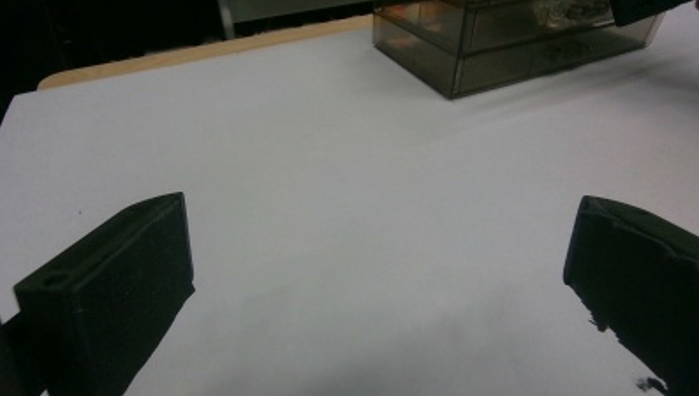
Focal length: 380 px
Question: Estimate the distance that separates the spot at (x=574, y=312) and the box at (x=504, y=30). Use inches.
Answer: 8.3 in

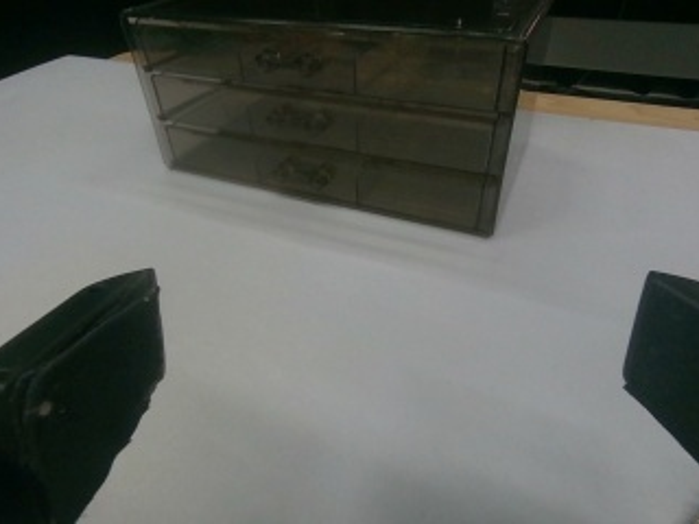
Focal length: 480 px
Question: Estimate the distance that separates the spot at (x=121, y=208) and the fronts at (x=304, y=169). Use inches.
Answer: 4.9 in

